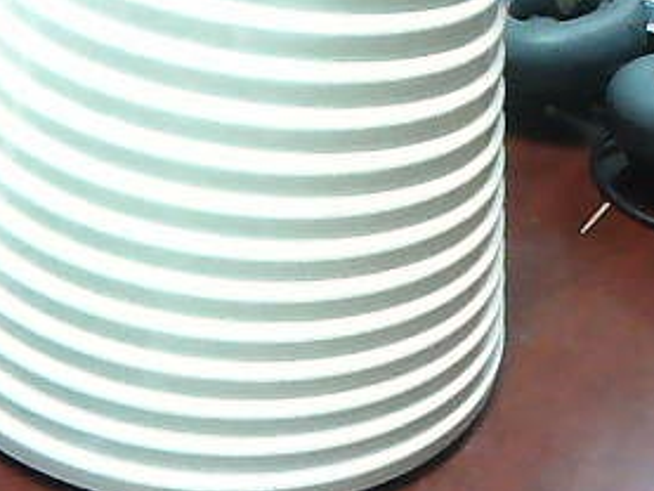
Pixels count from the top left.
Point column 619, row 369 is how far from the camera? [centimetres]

Looks like 33.0cm.

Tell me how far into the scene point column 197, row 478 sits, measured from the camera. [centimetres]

25.0cm.

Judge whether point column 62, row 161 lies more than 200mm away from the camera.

yes

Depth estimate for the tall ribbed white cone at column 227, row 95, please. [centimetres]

21.7cm.

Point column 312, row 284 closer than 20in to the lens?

yes

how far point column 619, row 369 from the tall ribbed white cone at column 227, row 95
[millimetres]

Looks like 173mm.

